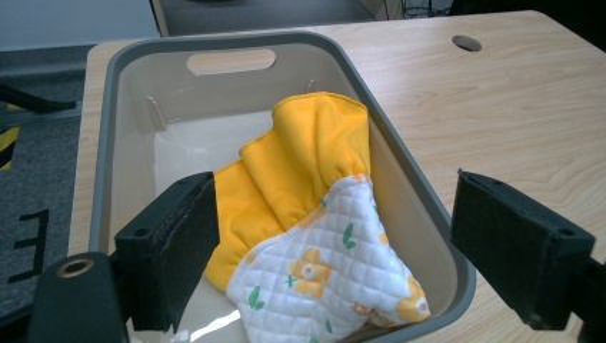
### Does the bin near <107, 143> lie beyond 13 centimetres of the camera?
yep

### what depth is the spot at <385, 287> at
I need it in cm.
16.5 centimetres

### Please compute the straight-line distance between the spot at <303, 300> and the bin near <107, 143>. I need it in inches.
6.2 inches

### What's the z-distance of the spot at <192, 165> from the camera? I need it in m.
0.294 metres

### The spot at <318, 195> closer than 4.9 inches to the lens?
nope

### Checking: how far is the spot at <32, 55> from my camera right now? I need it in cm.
115.6 centimetres

